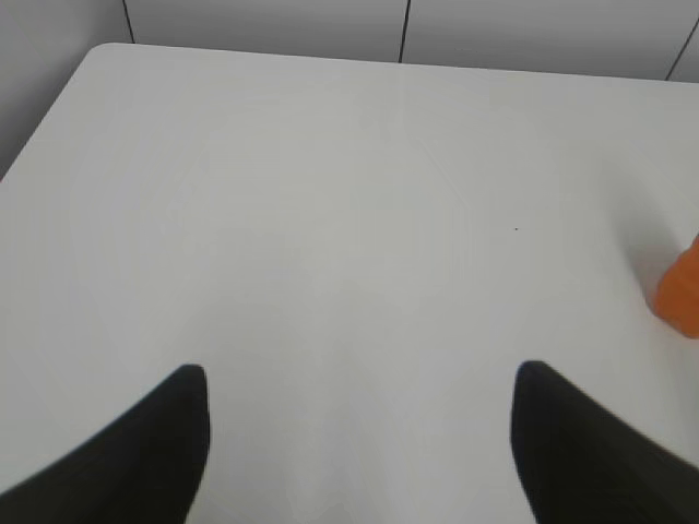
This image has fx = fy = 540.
Q: Work out how far the spot at pixel (522, 96) is from the camera's viewpoint. I need it in m. Return JSON.
A: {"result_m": 0.651}
Q: Checking: how far is the spot at pixel (113, 237) from my camera right now (m)? Return JSON.
A: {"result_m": 0.457}
Q: How far does the camera sit from the spot at pixel (525, 236) (m)? Return JSON.
A: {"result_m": 0.487}
Q: Estimate the real-world distance between the spot at pixel (567, 181) and the spot at pixel (113, 237). I need it in m. Return JSON.
A: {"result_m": 0.432}
Q: please estimate depth for the spot at pixel (461, 328)
I need it in m. Return JSON.
A: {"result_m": 0.414}
Q: I want the one farther from the camera, the spot at pixel (487, 204) or the spot at pixel (567, 325). Return JSON.
A: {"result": "spot at pixel (487, 204)"}
Q: How far is the spot at pixel (567, 181) from where the picture was taken (m)? Return JSON.
A: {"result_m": 0.544}
